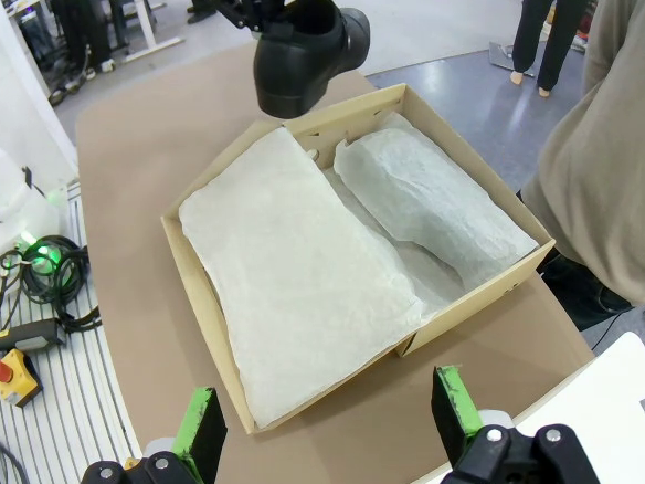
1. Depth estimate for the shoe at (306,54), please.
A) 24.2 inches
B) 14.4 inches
B) 14.4 inches
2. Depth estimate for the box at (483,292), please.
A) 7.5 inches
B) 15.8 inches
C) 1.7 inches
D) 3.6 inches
B) 15.8 inches
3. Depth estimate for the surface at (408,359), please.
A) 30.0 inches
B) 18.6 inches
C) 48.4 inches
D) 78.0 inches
B) 18.6 inches
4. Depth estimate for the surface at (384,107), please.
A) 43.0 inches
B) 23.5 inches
B) 23.5 inches
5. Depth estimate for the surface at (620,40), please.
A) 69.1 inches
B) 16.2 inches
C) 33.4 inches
B) 16.2 inches
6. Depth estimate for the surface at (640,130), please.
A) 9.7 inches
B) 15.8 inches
B) 15.8 inches
